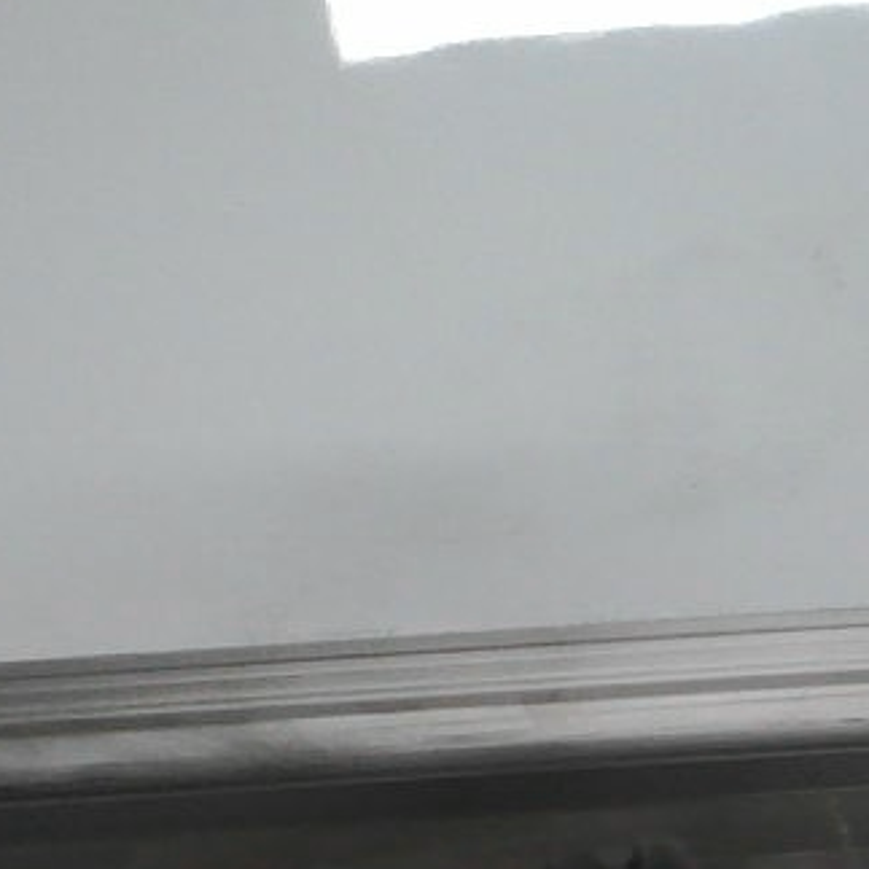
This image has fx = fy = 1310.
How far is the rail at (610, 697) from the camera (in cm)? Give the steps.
Actual span: about 1.8 cm
Edge pixels: (606, 629), (614, 750)
Span in pixels = sqrt((614 - 606)^2 + (750 - 629)^2) = 121 px
Distance = focal length * actual span / span in pixels = 1310 * 1.8 / 121 = 19.5 cm
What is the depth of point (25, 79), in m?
0.206
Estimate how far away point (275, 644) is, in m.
0.198
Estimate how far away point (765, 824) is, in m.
0.271
